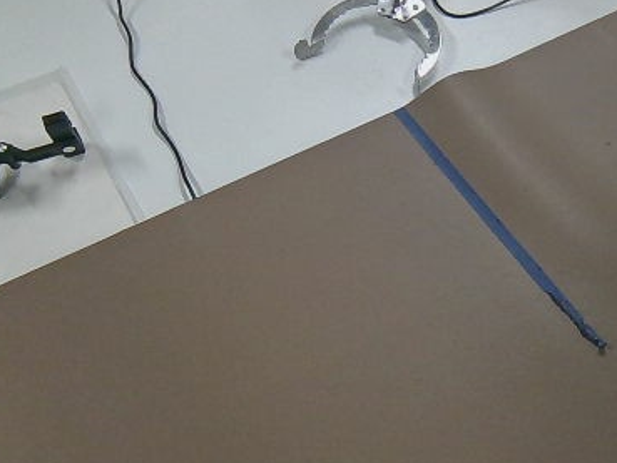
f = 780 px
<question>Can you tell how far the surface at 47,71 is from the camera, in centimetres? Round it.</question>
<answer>83</answer>
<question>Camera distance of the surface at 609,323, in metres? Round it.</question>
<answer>0.50</answer>
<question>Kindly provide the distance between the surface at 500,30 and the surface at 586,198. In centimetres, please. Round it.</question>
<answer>33</answer>
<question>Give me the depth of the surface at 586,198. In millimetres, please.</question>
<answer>566</answer>
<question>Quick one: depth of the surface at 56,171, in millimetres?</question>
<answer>754</answer>
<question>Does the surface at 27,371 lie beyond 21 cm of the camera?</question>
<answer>Yes</answer>
